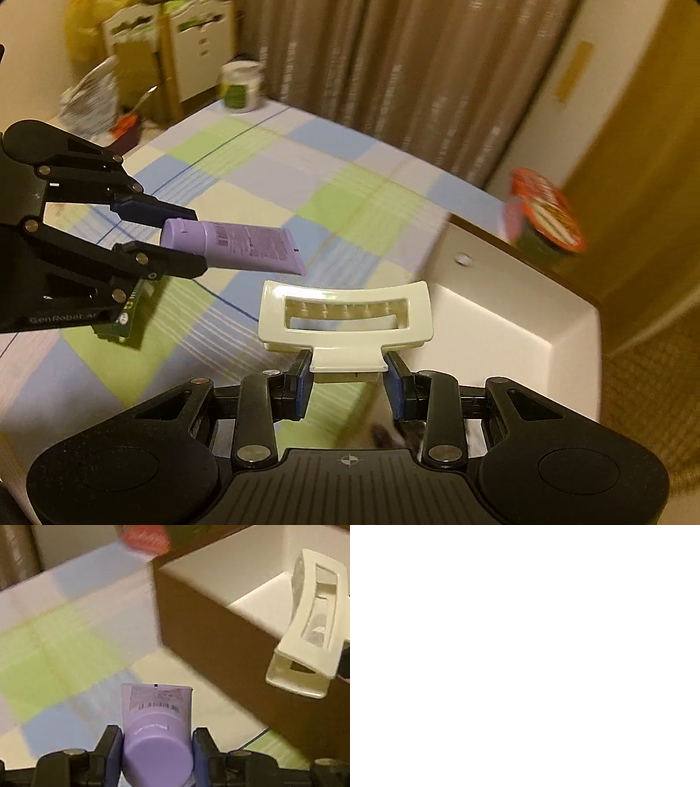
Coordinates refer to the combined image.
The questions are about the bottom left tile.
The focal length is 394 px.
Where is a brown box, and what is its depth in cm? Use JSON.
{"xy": [219, 616], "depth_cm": 34.5}
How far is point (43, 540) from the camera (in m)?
1.413
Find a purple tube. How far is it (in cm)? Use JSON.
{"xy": [156, 737], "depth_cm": 13.8}
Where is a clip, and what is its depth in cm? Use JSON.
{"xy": [317, 634], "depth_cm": 18.9}
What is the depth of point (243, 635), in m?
0.329
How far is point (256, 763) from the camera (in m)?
0.098
